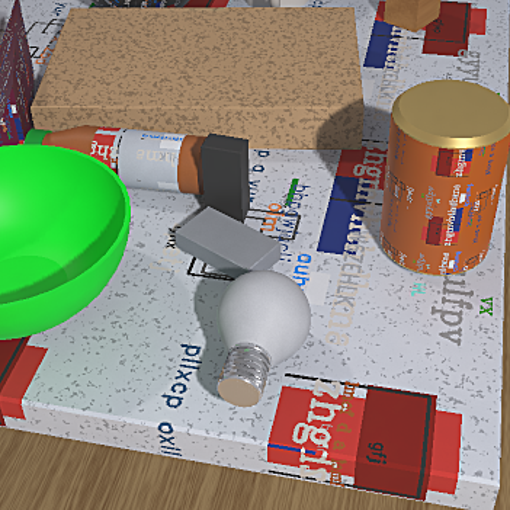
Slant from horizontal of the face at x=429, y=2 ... 90 degrees
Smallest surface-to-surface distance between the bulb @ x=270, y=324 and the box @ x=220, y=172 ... 3.7 inches
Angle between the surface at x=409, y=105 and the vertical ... 90 degrees
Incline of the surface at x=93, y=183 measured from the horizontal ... 73 degrees
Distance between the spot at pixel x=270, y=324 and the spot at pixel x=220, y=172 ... 6.0 inches
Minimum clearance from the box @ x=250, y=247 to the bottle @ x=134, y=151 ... 0.8 inches
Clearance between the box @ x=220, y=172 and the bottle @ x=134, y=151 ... 0.3 inches
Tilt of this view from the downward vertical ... 48 degrees
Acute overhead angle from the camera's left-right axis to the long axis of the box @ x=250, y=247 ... 39 degrees
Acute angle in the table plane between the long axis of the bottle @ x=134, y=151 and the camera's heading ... 78 degrees
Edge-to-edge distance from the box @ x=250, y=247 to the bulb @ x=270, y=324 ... 1.2 inches
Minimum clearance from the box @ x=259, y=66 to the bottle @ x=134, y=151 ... 0.6 inches
